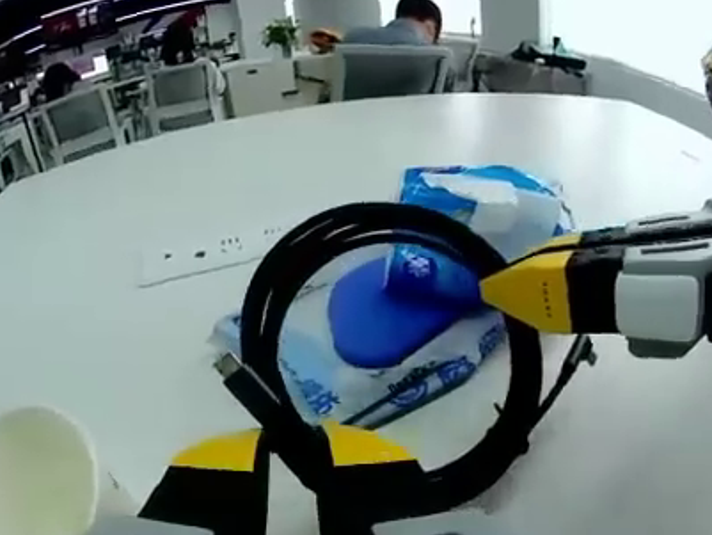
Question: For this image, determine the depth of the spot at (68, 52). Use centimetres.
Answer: I'd estimate 249.1 cm.

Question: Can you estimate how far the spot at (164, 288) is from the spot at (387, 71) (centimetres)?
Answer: My estimate is 137.0 cm.

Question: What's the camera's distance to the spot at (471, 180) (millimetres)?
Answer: Estimated at 236 mm.

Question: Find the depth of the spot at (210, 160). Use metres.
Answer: Somewhere near 0.563 m.

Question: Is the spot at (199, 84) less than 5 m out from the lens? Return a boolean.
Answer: true

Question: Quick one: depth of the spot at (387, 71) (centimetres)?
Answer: Roughly 136.3 cm from the viewpoint.

